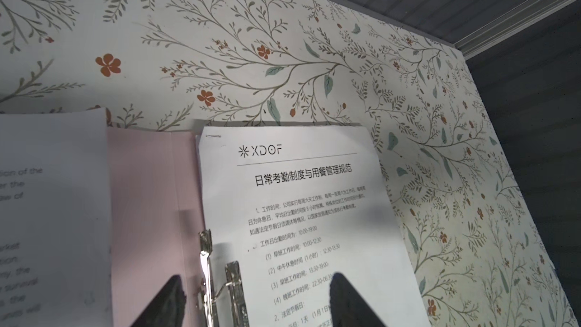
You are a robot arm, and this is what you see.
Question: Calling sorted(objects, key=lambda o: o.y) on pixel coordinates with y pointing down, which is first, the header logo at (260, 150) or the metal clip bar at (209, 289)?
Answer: The header logo.

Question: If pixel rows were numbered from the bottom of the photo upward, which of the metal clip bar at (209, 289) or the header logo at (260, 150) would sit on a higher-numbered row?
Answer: The header logo.

